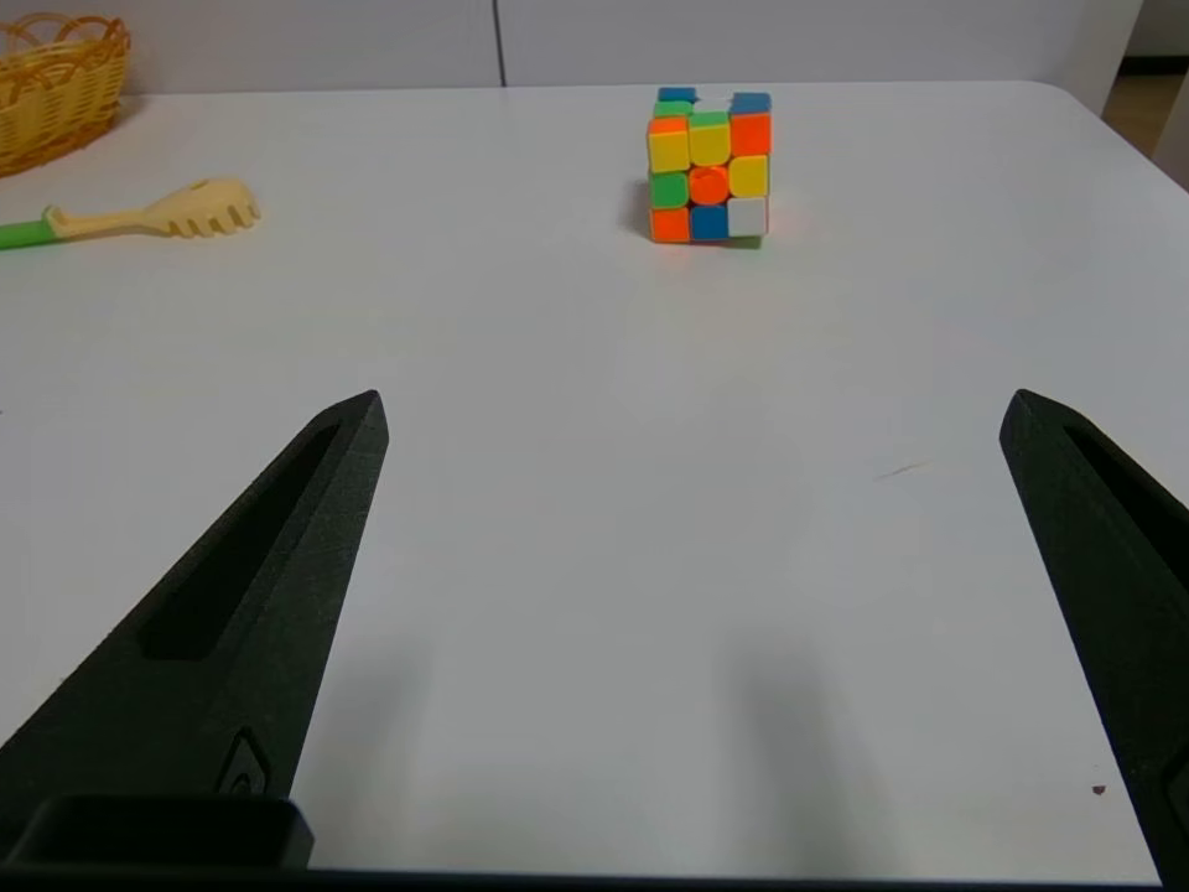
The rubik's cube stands 6.2 cm high.
